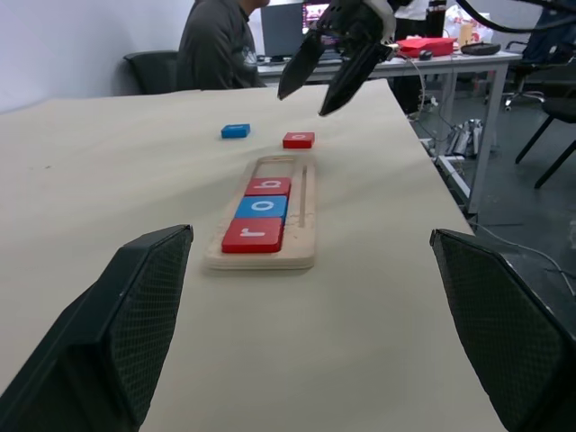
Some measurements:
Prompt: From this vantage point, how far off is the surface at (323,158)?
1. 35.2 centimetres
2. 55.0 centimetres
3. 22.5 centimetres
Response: 1

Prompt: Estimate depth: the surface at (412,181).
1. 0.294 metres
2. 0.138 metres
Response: 1

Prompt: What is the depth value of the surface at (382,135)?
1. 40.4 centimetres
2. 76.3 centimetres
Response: 1

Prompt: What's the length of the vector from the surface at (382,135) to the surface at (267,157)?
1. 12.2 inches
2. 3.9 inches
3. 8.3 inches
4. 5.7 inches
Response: 4

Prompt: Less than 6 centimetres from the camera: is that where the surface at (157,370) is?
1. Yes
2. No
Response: 2

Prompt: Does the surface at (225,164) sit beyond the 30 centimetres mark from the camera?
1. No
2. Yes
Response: 2

